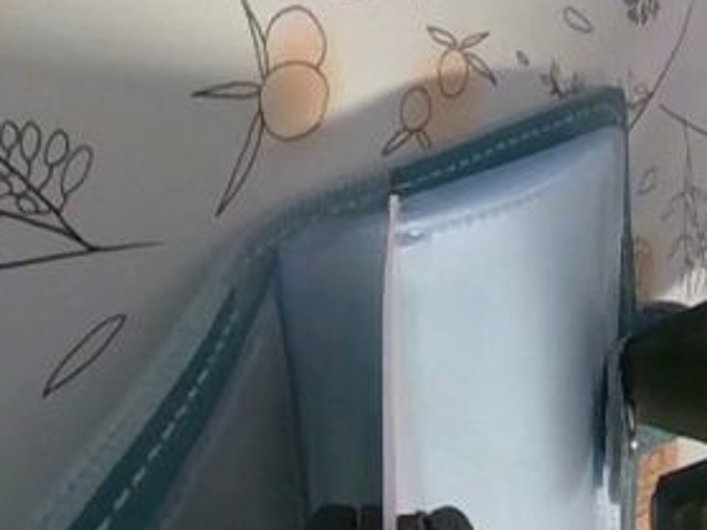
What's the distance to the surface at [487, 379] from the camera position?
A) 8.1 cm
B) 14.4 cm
B) 14.4 cm
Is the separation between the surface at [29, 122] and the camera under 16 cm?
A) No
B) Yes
B) Yes
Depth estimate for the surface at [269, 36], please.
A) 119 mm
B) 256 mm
A) 119 mm
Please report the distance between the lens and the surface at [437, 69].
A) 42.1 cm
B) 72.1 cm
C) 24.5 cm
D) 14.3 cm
D) 14.3 cm
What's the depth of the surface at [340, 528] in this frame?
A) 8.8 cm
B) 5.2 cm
A) 8.8 cm
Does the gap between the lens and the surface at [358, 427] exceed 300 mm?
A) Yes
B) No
B) No
